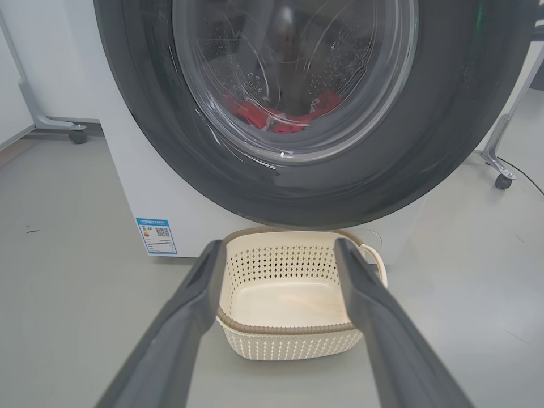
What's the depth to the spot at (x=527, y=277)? 60.6 centimetres.
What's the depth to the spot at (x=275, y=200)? 38.2 centimetres.
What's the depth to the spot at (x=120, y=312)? 48.0 centimetres.
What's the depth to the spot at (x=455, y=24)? 26.6 centimetres.
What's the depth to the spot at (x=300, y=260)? 51.3 centimetres.
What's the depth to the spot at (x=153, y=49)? 29.2 centimetres.
